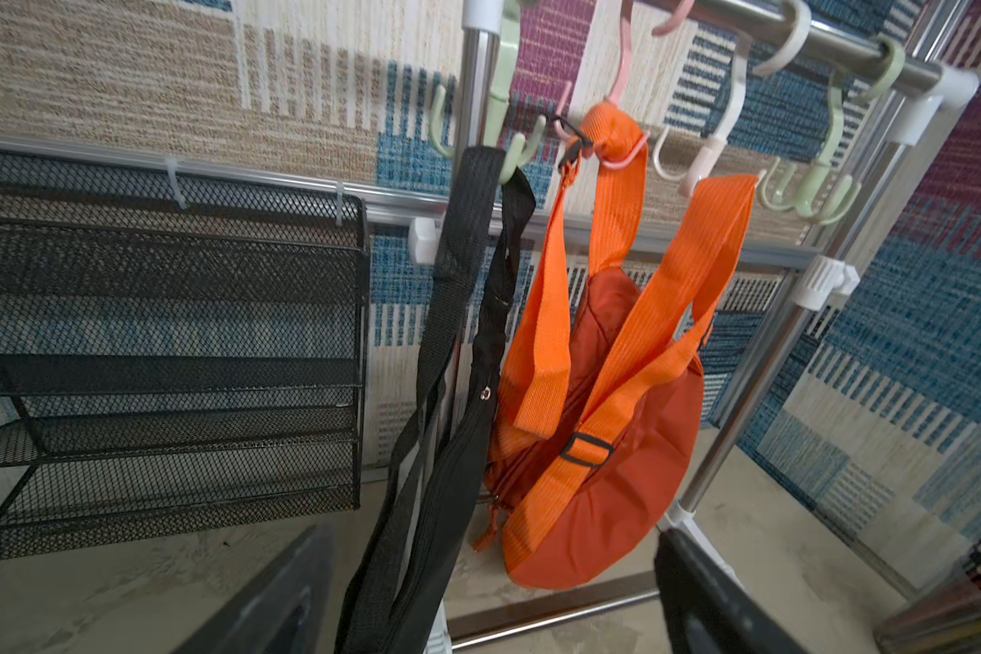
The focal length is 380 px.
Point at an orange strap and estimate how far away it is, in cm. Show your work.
Pixel: (647, 359)
Opposite edges: (548, 531), (750, 176)
Apparent span = √((750 - 548)² + (531 - 176)²) = 408 px
Physical span ≈ 33.5 cm
Depth = focal length × physical span / apparent span = 380 × 33.5 / 408 = 31.2 cm
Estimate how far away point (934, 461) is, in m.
0.581
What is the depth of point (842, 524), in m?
0.692
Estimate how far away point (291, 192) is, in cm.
35.9
